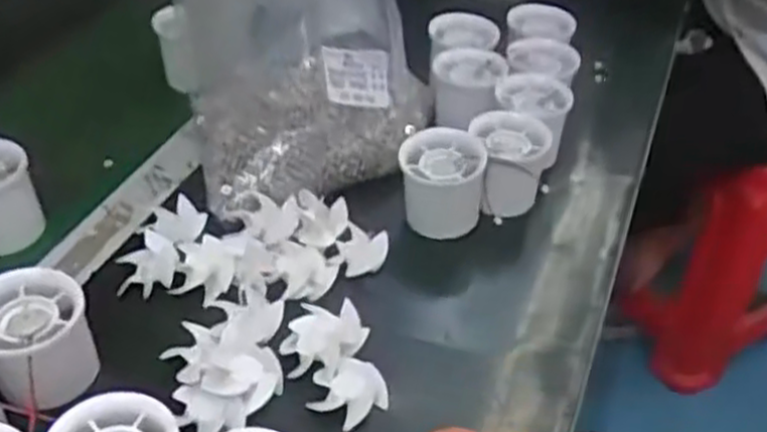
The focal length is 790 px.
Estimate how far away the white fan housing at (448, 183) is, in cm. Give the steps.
Edge pixels: (440, 127), (440, 240)
True size ≈ 7.7 cm
Apparent size = 240 - 127 = 113 px
Distance from the camera = focal length × true size / apparent size = 790 × 7.7 / 113 = 53.8 cm
